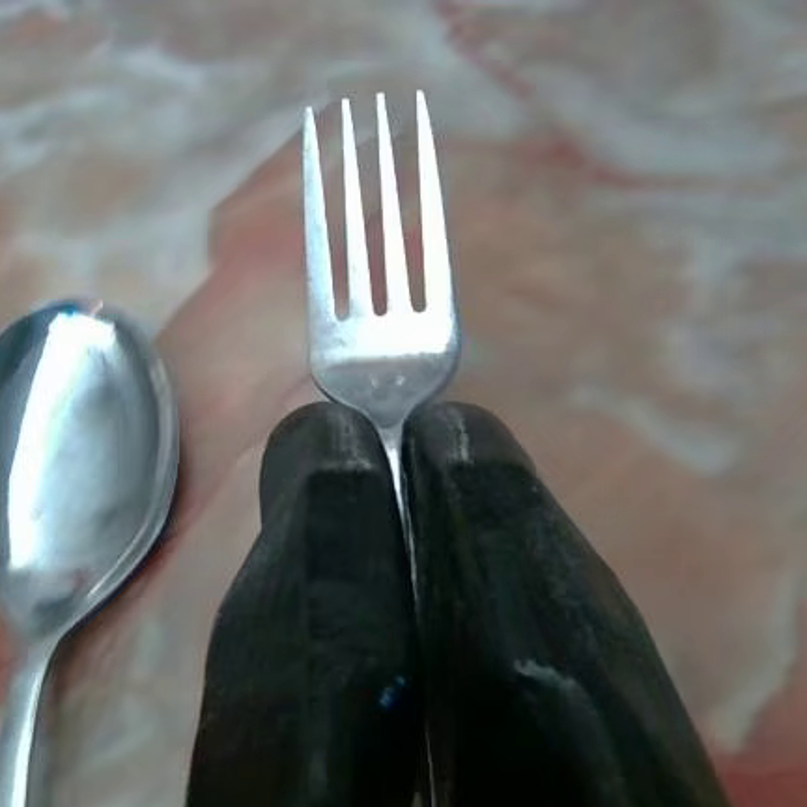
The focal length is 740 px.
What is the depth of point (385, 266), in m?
0.13
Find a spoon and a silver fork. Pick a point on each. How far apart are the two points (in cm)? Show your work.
Spoon: at (66, 449), depth ≈ 12.2 cm
Silver fork: at (382, 365), depth ≈ 12.5 cm
Difference across the image ≈ 5.4 cm
Depth difference = 12.5 - 12.2 = 0.3 cm
Distance = √(difference across the image² + depth difference²) = √(5.4² + 0.3²) = 5.4 cm
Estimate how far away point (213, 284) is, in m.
0.17
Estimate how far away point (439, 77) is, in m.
0.21
